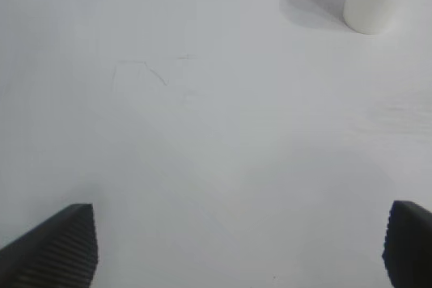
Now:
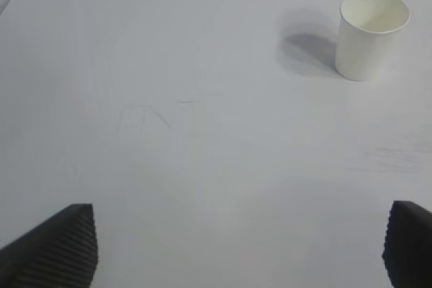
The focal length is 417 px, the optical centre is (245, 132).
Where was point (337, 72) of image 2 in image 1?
[346, 24]
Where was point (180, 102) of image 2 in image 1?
[178, 56]
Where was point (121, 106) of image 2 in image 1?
[116, 60]
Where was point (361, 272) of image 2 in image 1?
[363, 235]
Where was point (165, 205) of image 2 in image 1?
[164, 166]
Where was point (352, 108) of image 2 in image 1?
[360, 64]
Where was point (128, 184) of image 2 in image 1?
[125, 143]
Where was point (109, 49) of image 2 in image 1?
out of view
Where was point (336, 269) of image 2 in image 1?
[338, 232]
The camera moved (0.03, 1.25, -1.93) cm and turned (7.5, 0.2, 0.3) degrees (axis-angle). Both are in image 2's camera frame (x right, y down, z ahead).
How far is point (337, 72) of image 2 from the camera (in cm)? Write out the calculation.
In image 1: (346, 24)
Lens distortion: small
Without the rotation = (346, 24) rotated by (-7.5, -0.2, -0.3) degrees = (342, 80)
Disparity in y = 80 - 72 = 8 px, too small to triangulate
Depth ≈ 51.4 cm
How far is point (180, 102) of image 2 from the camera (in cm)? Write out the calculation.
In image 1: (178, 56)
Lens distortion: small
Without the rotation = (178, 56) rotated by (-7.5, -0.2, -0.3) degrees = (177, 112)
Disparity in y = 112 - 102 = 10 px
Pixels from centre = 112 - 132 = -20 px
Depth = (focal length * move down - pixels from centre * move ahead) / disparity = (417 * 1.25 - (-20) * (-1.93)) / 10 = (521.25 - 38.6) / 10 = 482.65 / 10 = 48.3 cm
